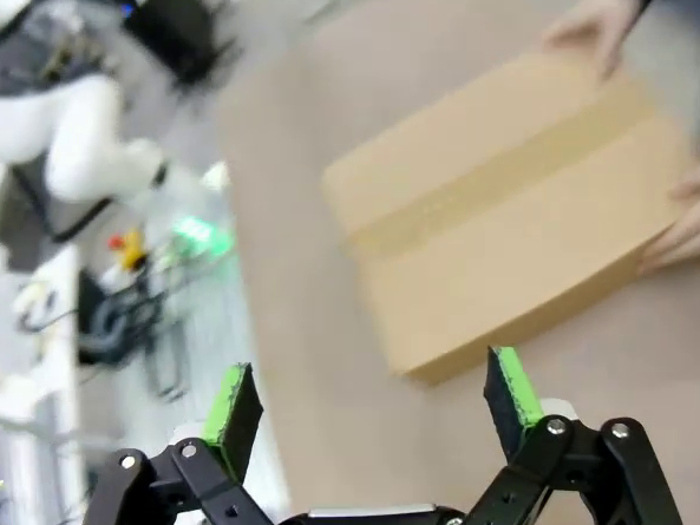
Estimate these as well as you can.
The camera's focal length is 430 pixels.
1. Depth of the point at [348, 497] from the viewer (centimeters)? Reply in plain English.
From the viewpoint of this photo, the point at [348, 497] is 42.8 cm away.
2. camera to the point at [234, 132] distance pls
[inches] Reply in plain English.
In camera coordinates, the point at [234, 132] has a depth of 30.3 in.
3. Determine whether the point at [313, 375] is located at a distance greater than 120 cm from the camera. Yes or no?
no
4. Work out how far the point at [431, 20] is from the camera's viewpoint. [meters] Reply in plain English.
Along the camera's viewing axis, the point at [431, 20] is 0.664 m out.
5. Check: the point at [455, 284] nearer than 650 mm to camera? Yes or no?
yes
